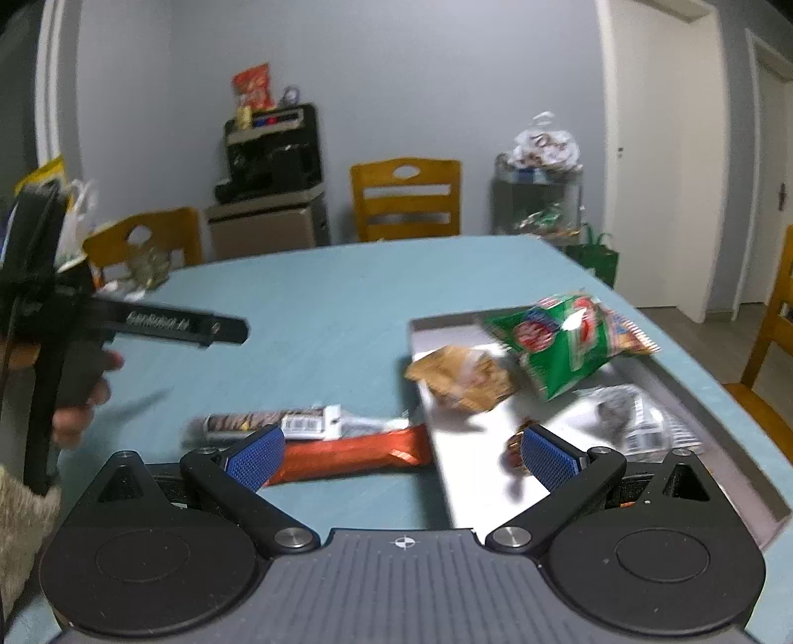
- Could a parallel gripper set to 10 cm close around the tan wrapped snack at column 460, row 379? Reply YES or NO.
- YES.
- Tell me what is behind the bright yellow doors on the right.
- The doors on the right are white, not yellow, and what is behind them can't be seen.
- So how far away from us is the tan wrapped snack at column 460, row 379 in this picture?
- 24.9 cm or so.
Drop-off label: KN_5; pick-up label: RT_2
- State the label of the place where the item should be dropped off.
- KN_5
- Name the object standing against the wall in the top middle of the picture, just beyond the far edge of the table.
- It is a wooden chair with an oval hole in its backrest.
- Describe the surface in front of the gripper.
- It is a table with a light blue top.
- hey which is further back, the object at column 629, row 334 or the tray at column 421, row 326
- The more distant is the tray.
